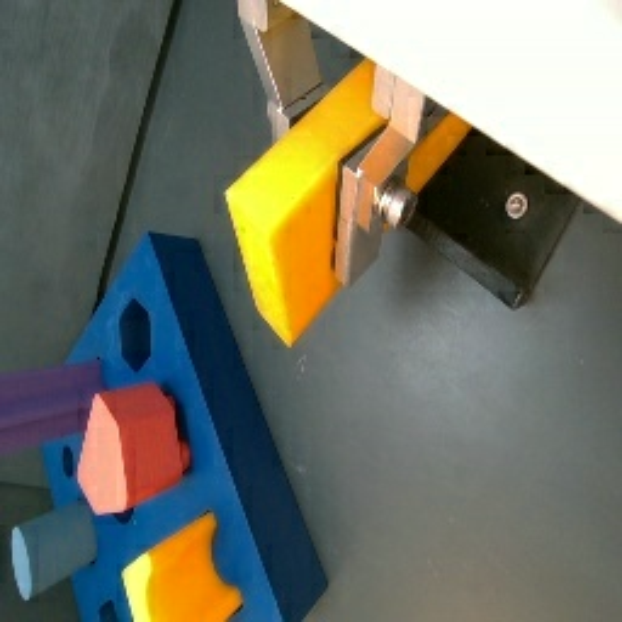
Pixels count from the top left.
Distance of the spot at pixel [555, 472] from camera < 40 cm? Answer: yep
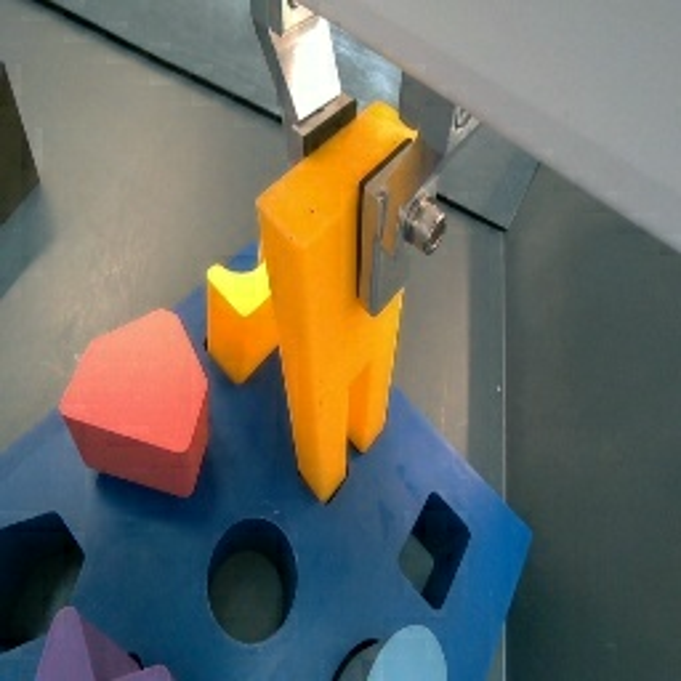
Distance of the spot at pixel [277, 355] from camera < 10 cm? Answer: nope
